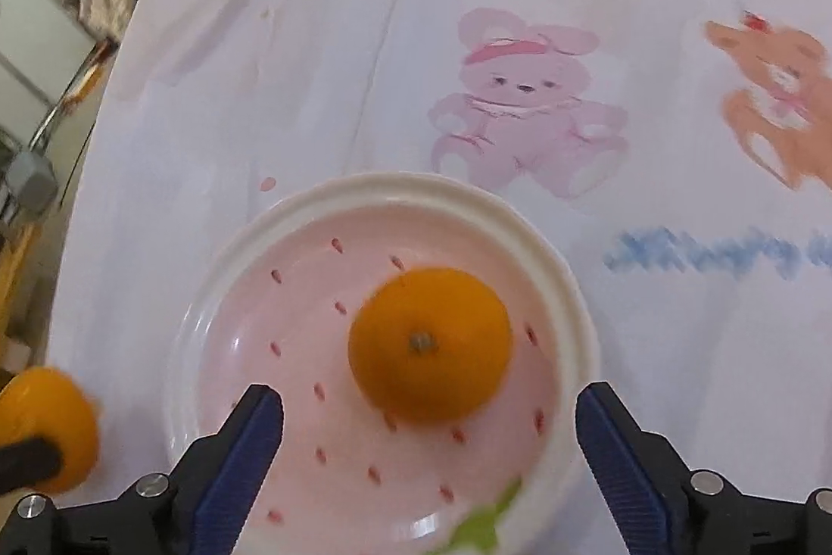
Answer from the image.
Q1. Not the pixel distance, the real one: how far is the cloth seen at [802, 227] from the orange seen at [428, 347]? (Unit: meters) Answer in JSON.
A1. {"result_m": 0.186}

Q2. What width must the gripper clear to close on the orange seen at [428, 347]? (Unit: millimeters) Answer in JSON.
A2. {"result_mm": 61}

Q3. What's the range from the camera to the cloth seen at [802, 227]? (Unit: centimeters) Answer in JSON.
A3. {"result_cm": 17.0}

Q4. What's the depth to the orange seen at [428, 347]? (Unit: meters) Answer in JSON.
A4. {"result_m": 0.157}

